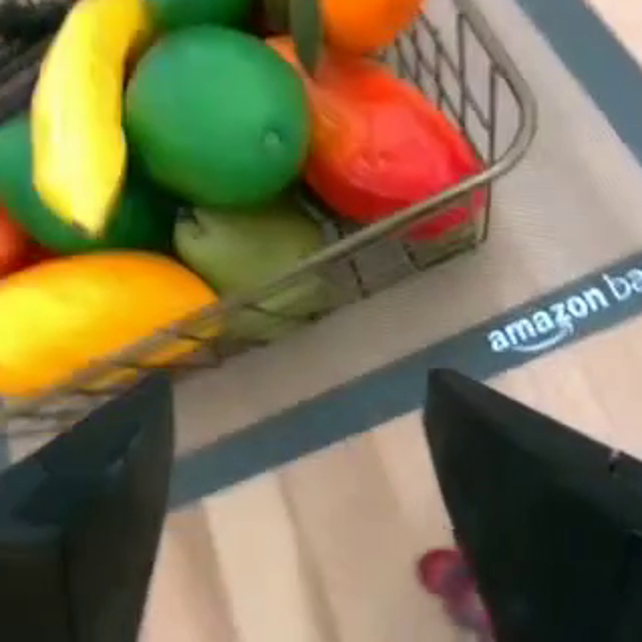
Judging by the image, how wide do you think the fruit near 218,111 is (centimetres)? 6.5 cm
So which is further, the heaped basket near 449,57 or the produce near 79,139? the heaped basket
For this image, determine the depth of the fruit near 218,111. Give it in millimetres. 224 mm
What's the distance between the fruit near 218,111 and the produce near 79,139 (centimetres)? 4.9 cm
